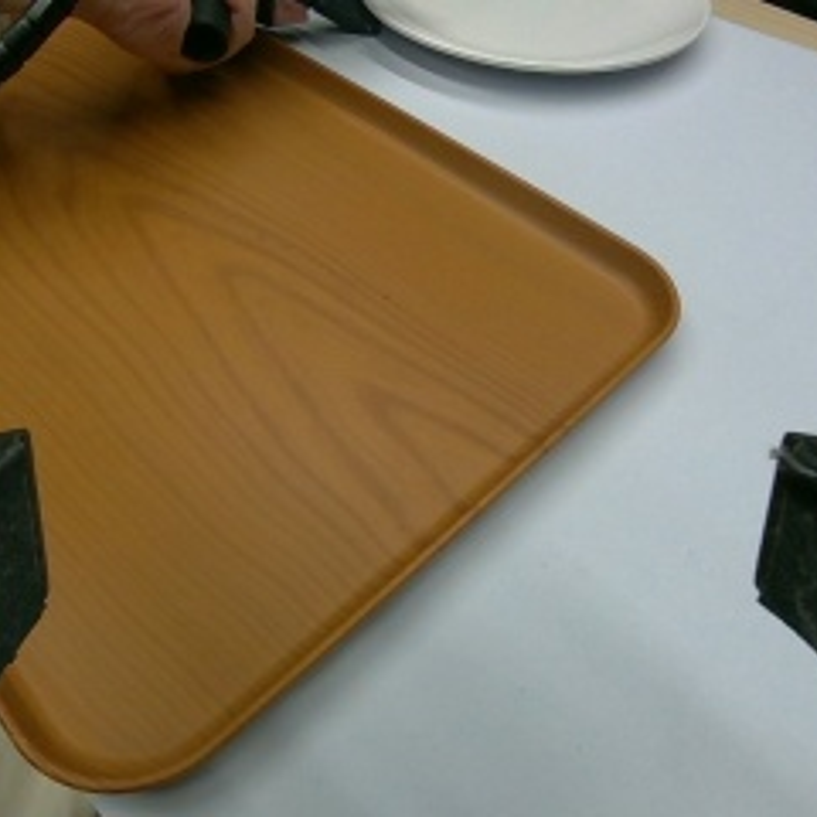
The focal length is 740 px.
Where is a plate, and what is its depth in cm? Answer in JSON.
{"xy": [525, 35], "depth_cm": 42.0}
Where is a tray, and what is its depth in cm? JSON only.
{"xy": [199, 274], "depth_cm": 28.8}
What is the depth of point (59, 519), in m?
0.222
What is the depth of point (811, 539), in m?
0.082
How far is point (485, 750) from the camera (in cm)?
18.7
